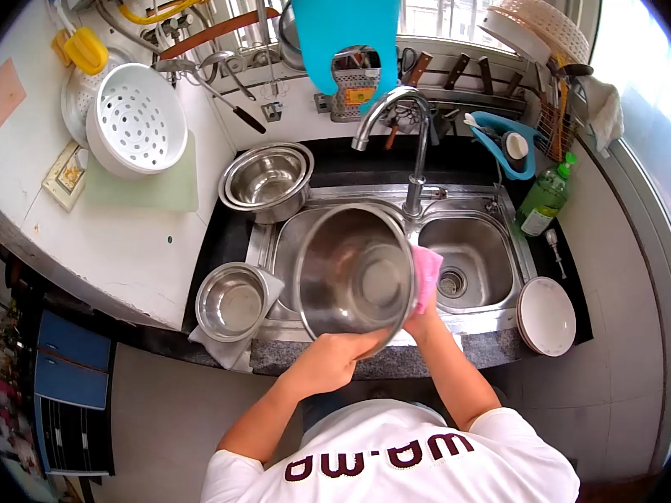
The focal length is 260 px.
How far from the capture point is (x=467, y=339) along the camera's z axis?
0.504 meters

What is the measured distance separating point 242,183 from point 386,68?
504 millimetres

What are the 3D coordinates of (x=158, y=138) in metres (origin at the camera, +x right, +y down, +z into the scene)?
(-0.343, -0.219, 0.376)

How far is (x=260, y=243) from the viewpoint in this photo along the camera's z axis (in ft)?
2.283

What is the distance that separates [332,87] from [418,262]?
1.200 ft

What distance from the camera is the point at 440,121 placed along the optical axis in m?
0.703

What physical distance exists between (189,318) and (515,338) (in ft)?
2.631

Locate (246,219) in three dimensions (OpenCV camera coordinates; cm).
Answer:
(-29.5, -10.6, 81.3)

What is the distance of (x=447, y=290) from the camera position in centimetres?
81.0

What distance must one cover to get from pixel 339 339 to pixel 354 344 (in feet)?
0.068

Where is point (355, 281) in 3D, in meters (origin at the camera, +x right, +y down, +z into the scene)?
(0.034, 0.051, 0.438)

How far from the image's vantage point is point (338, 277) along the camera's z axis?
43.3cm

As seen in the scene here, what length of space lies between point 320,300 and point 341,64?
608mm

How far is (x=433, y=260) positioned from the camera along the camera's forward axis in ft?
1.114

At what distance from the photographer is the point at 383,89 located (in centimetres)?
43.8

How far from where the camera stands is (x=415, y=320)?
355mm

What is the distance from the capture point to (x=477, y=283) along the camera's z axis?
0.743m

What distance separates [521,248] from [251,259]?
757 millimetres
